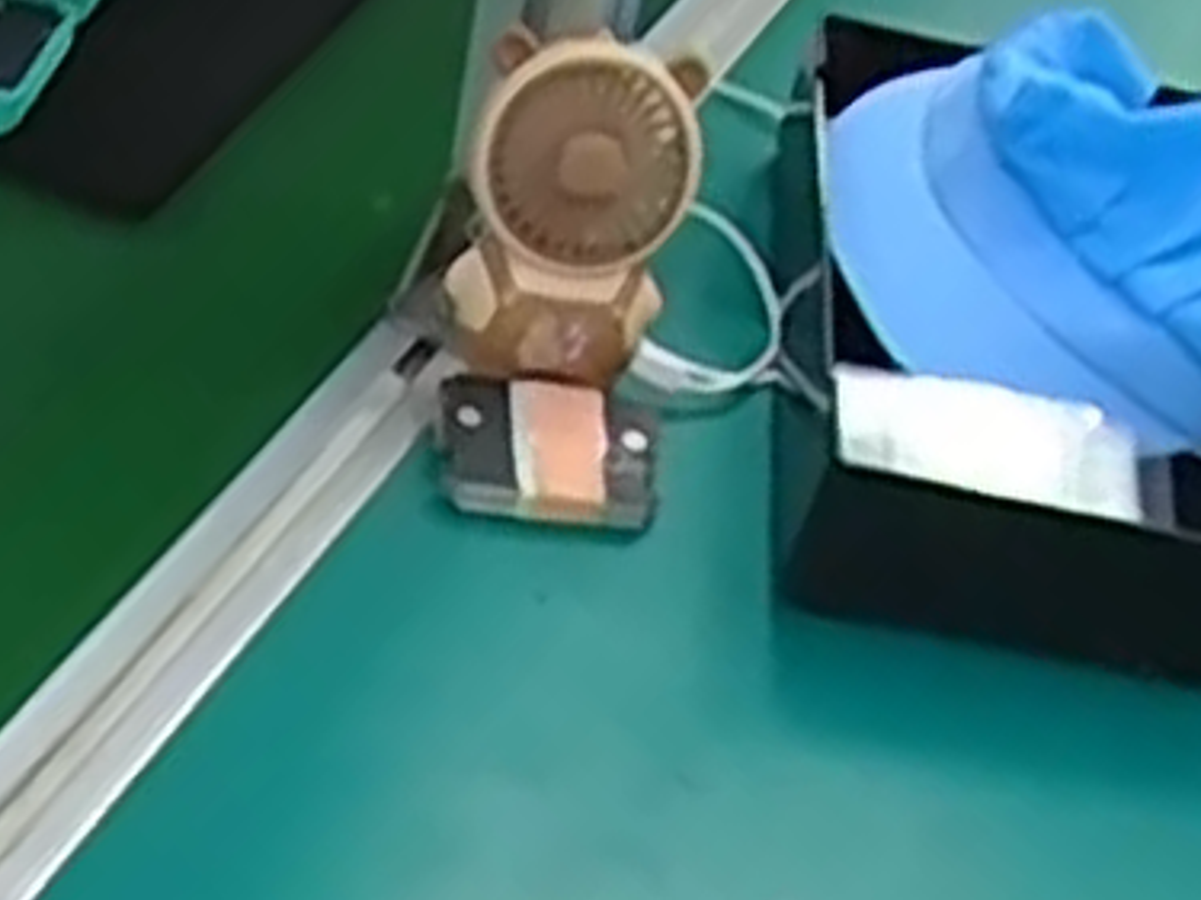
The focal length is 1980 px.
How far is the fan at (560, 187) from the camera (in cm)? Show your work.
Endpoints: (612, 38), (539, 380)
True size ~ 10.8 cm
Size in the image = sqrt((612 - 539)**2 + (380 - 38)**2) = 350 px
Depth = focal length * true size / size in the image = 1980 * 10.8 / 350 = 61.1 cm
